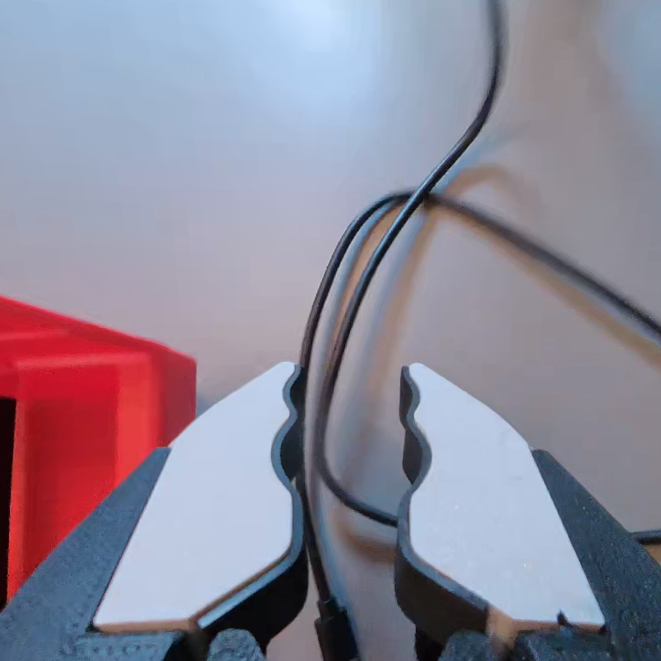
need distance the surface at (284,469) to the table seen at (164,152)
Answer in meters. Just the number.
0.189
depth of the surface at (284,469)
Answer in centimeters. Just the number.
9.1
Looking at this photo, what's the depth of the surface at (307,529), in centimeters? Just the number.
17.2
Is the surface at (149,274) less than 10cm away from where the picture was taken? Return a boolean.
false
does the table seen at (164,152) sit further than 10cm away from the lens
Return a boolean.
true
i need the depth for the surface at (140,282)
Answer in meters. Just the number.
0.220
